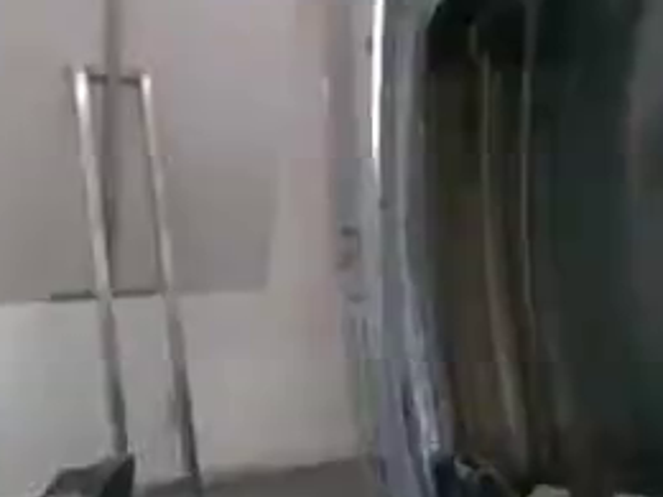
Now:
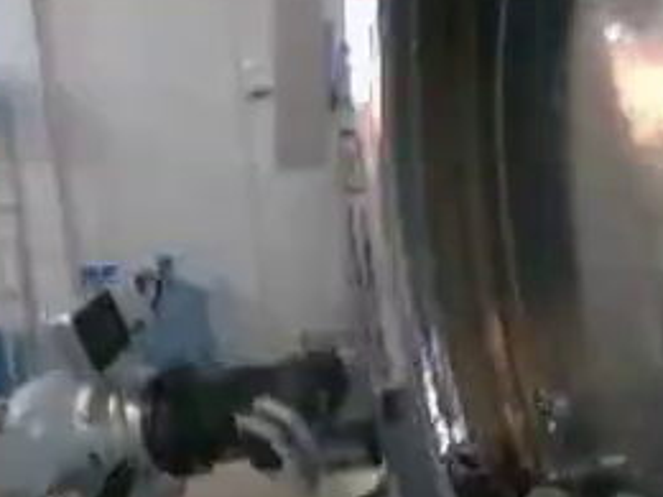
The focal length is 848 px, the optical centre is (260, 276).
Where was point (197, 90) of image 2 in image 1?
out of view
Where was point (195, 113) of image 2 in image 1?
out of view
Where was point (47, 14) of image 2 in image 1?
out of view
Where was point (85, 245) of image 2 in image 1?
out of view
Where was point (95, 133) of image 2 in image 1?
out of view
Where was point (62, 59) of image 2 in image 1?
out of view
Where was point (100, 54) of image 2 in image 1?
out of view
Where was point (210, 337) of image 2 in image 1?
out of view
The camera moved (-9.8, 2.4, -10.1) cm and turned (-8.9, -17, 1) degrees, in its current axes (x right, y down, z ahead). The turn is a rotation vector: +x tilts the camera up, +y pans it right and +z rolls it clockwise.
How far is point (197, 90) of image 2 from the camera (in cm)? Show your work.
Match in image 1: out of view, so can't triangulate
Depth ≈ 334.1 cm
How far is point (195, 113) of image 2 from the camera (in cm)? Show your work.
Match in image 1: out of view, so can't triangulate
Depth ≈ 334.5 cm
